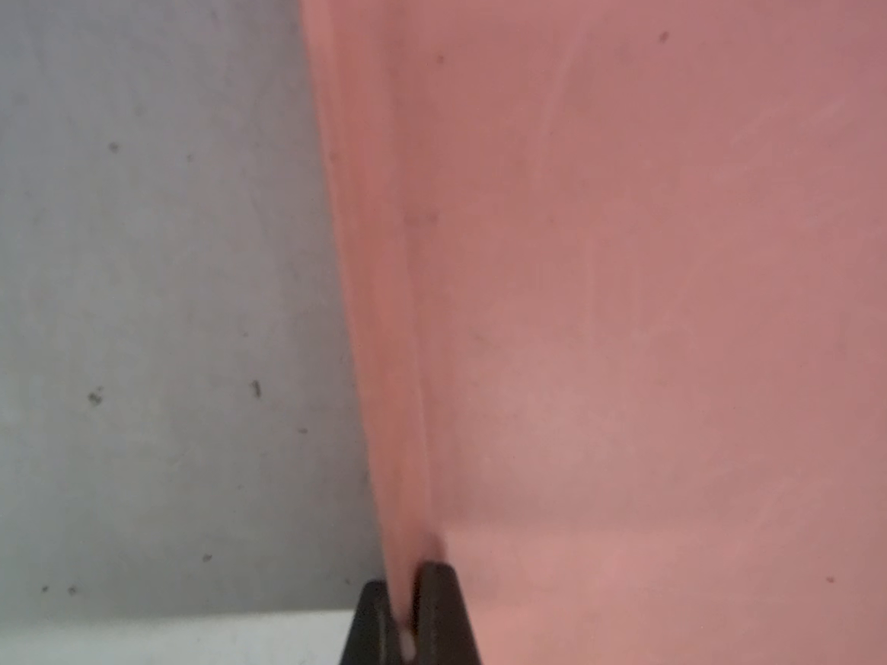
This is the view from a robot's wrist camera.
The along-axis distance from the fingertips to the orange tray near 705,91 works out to 0.013 m.
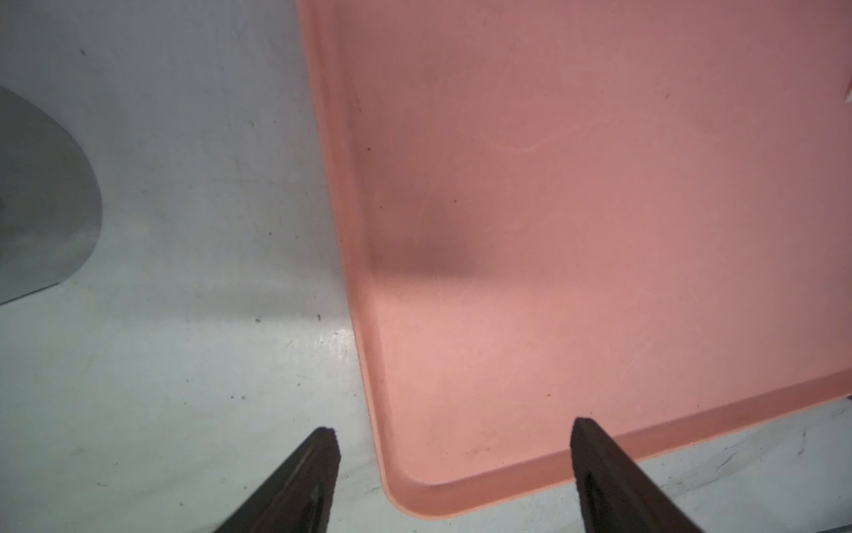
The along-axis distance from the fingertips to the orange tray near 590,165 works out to 0.077 m.
